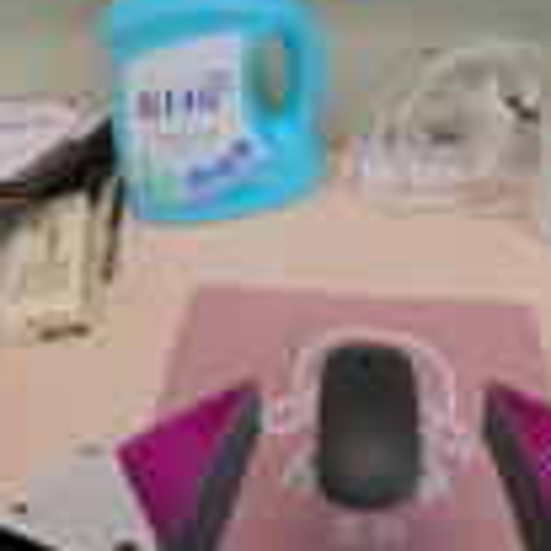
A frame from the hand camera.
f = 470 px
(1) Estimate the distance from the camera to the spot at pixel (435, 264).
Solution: 36.6 centimeters
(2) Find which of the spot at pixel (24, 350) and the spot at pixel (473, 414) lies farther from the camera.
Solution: the spot at pixel (24, 350)
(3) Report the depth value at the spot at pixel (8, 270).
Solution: 34.2 centimeters
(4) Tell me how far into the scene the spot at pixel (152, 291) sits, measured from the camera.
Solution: 36.6 centimeters
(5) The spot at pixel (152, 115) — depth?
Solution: 33.9 centimeters
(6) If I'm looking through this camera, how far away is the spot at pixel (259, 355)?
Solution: 31.9 centimeters
